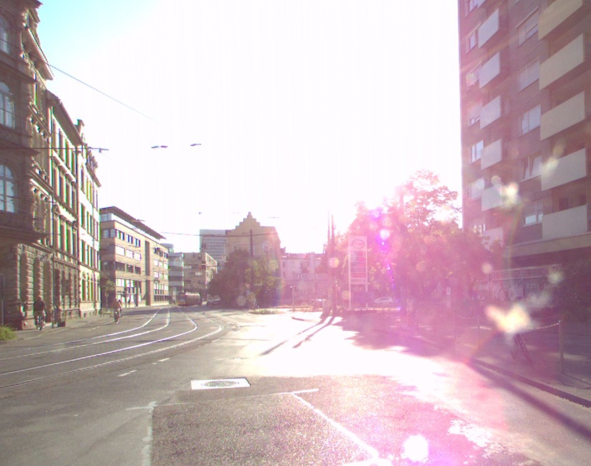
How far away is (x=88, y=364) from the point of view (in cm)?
1275

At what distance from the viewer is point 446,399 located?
6806 millimetres

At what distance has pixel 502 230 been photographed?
28.9 meters

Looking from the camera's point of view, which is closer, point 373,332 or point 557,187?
point 373,332

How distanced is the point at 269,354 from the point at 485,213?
79.1ft

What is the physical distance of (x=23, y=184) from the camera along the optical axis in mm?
28897

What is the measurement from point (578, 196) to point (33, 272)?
33050 mm

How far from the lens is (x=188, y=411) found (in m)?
6.75

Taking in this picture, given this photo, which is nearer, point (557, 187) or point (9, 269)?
point (557, 187)

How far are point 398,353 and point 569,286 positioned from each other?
275 inches

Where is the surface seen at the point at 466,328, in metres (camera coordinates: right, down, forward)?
(7.77, 4.16, 20.50)

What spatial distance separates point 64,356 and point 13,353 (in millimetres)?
2626

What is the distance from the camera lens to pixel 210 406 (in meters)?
7.06

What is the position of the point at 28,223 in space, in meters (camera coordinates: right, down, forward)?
(-13.09, -0.23, 28.68)

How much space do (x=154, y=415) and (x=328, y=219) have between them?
4049 cm

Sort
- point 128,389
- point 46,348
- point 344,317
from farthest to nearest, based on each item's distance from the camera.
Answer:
1. point 344,317
2. point 46,348
3. point 128,389

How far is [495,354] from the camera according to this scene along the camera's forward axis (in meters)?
11.0

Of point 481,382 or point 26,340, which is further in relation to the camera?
point 26,340

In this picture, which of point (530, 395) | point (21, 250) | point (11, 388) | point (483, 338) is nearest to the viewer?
point (530, 395)

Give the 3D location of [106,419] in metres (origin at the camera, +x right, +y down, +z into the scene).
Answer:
(-2.33, 2.40, 6.67)

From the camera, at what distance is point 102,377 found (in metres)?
10.1

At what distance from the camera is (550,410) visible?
5.78 metres

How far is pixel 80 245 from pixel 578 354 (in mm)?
48431
